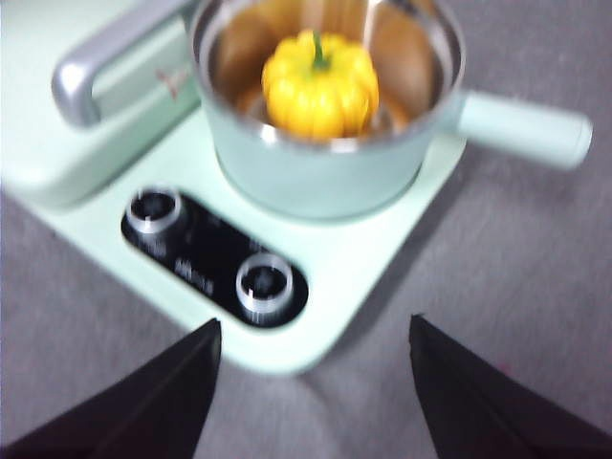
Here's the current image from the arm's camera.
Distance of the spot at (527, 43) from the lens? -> approx. 45.7 cm
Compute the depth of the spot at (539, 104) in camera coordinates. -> approx. 41.9 cm
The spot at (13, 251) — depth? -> approx. 32.7 cm
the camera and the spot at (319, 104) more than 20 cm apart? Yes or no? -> yes
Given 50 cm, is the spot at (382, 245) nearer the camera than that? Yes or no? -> yes
